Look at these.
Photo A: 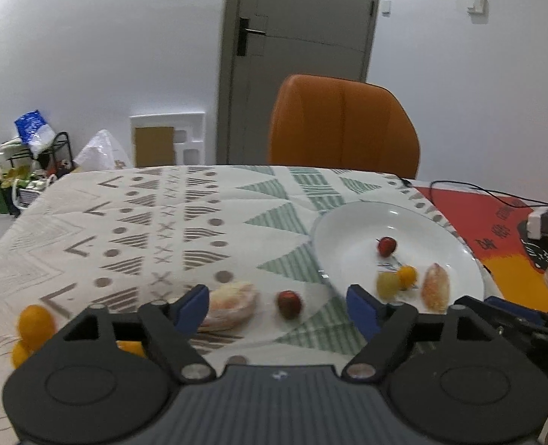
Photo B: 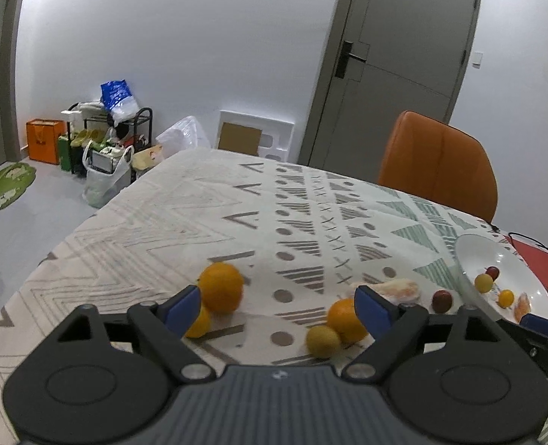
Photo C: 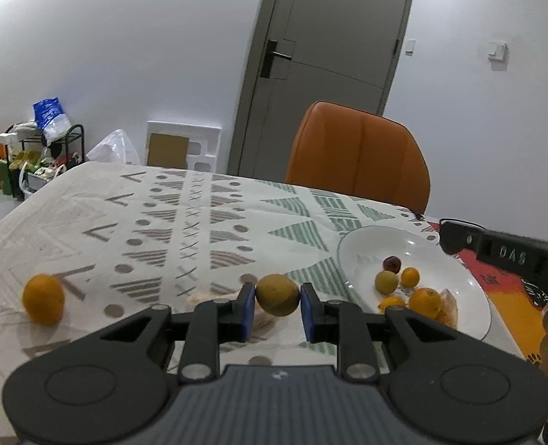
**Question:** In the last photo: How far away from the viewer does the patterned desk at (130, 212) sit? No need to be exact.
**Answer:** The scene depth at the patterned desk at (130, 212) is 334 mm.

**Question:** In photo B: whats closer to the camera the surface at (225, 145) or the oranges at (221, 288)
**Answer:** Between the surface at (225, 145) and the oranges at (221, 288), the one more in the foreground is the oranges at (221, 288).

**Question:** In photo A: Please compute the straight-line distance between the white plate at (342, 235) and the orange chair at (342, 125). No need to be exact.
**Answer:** The vector from the white plate at (342, 235) to the orange chair at (342, 125) has a length of 536 mm.

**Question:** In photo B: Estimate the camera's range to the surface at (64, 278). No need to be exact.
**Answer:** The camera sees the surface at (64, 278) at a depth of 200 mm.

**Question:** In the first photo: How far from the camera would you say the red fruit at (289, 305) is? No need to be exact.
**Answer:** Relative to the camera, the red fruit at (289, 305) sits at a depth of 238 mm.

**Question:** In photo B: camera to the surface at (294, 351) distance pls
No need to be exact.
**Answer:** The surface at (294, 351) sits 204 mm from the camera.

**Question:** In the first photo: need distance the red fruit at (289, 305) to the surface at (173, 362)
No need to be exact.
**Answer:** The 3D distance between the red fruit at (289, 305) and the surface at (173, 362) comes to 184 mm.

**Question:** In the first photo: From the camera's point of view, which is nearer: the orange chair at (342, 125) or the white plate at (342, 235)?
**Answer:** For the orange chair at (342, 125) versus the white plate at (342, 235), closer to the camera is the white plate.

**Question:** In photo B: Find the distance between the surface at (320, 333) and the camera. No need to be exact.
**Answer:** From where the picture was taken, the surface at (320, 333) is about 201 mm away.

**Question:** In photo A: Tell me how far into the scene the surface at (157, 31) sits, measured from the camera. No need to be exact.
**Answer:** The photo places the surface at (157, 31) at a depth of 1199 mm.

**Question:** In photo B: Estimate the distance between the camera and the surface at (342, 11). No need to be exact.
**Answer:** The surface at (342, 11) has a depth from the camera of 1238 mm.

